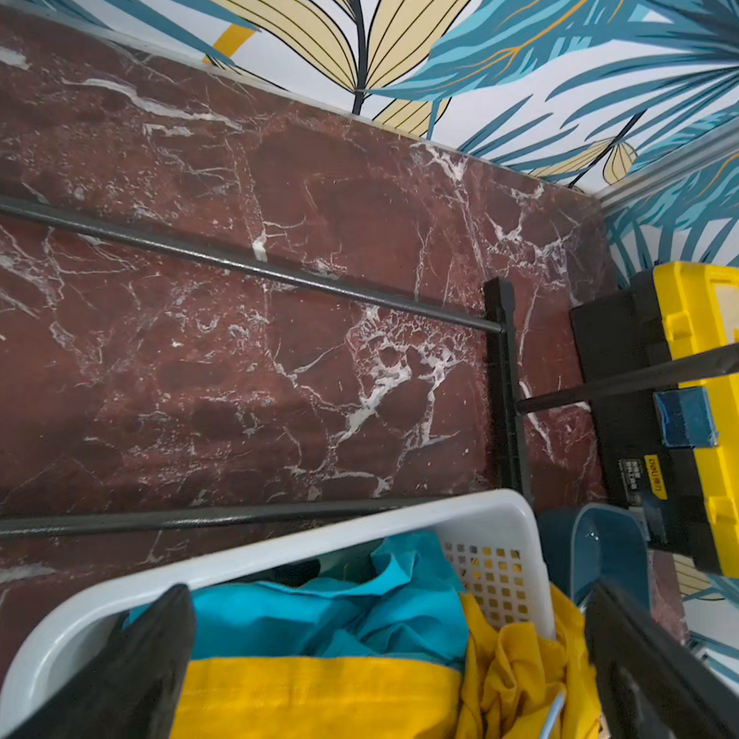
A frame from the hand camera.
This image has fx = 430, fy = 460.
- How much do the fingers need to go left or right to get in line with the basket located at column 490, row 539?
- right 3.6 inches
